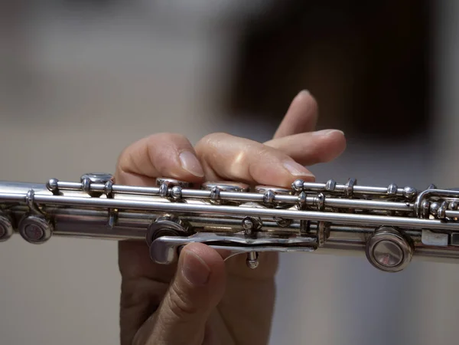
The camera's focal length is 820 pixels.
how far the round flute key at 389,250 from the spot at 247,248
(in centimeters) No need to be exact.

approximately 5 centimeters

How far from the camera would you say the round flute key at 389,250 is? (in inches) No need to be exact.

approximately 12 inches

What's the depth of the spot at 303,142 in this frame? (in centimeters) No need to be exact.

approximately 38 centimeters

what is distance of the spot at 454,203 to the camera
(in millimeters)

approximately 299 millimeters

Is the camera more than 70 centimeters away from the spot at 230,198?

no

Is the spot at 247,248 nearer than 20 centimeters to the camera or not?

no

